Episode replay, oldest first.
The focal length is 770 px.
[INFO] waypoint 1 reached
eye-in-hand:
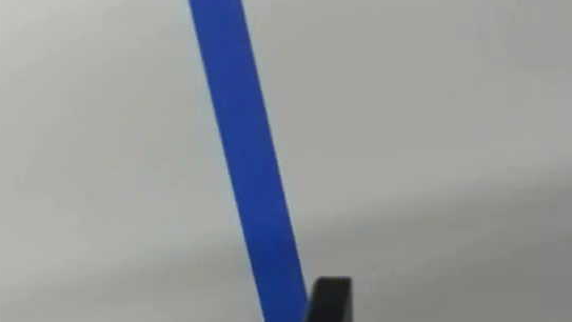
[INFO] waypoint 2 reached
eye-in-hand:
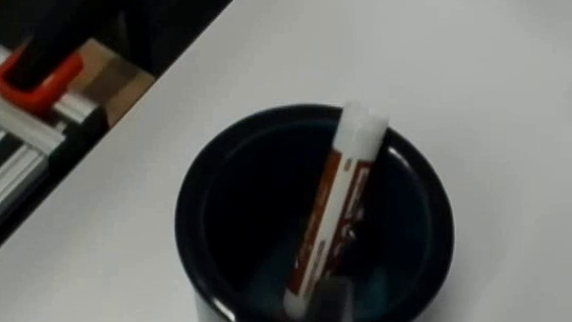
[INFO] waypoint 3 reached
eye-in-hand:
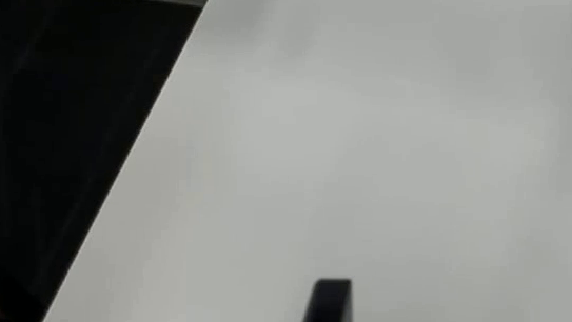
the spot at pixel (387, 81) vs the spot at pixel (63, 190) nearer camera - The spot at pixel (387, 81)
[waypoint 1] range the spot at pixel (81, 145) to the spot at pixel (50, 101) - 0.024 meters
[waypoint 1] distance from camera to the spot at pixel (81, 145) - 0.384 meters
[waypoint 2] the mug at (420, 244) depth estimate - 0.313 meters
